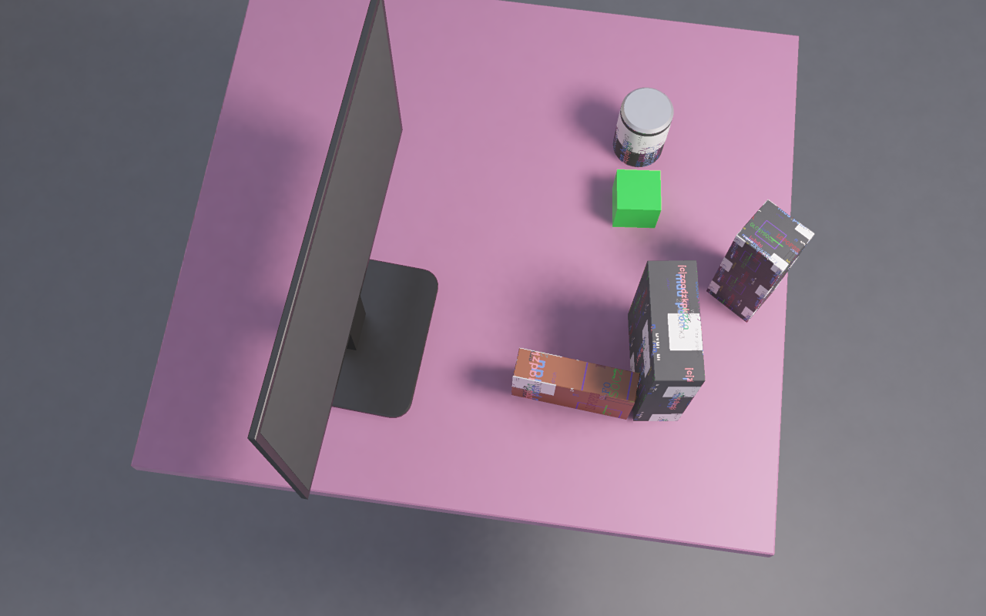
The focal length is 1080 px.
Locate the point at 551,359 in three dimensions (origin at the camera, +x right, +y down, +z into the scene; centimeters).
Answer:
(7.7, 6.8, 140.8)

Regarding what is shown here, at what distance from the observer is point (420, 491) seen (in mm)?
1441

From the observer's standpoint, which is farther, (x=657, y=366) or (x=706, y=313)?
(x=706, y=313)

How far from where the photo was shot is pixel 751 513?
143.4 cm

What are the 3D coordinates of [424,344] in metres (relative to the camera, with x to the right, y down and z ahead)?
(-0.094, 0.051, 1.502)

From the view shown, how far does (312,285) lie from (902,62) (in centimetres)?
197.2

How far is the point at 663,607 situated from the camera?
2.17 metres

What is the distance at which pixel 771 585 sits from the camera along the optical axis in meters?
2.18

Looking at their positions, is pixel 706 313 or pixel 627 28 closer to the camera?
pixel 706 313

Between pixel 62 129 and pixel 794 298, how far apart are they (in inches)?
67.64

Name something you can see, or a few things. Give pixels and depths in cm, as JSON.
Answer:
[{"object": "monitor", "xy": [337, 282], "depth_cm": 124.0}, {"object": "cube", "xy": [636, 199], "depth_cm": 152.2}]

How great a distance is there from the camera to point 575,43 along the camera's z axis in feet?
5.51

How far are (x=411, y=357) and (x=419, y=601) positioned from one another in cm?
85.1

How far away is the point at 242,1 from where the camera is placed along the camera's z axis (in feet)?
8.69

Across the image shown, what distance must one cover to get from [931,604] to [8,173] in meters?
2.21

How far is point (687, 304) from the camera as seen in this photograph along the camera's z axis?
52.02 inches

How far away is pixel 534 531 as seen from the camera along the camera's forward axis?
221.6 cm

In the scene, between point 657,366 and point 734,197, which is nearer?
point 657,366
